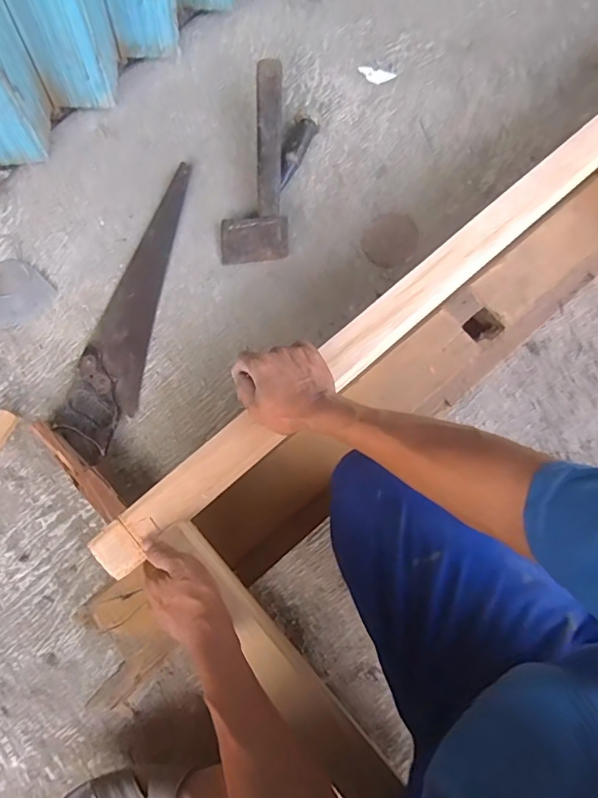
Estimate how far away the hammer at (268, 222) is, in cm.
83.3
